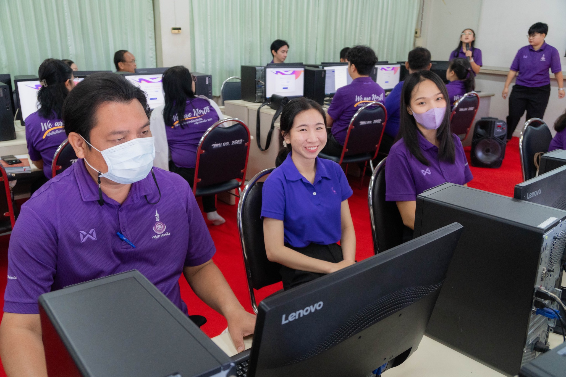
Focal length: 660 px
Query: 0.6 m of clearance, enough for the young woman wearing lilac face mask at (x=422, y=145)? Answer in JSON.
Result: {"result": true}
Query: What's the depth to the lilac face mask at (x=430, y=117) in m? Round it. Answer in JSON.
Result: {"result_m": 3.4}
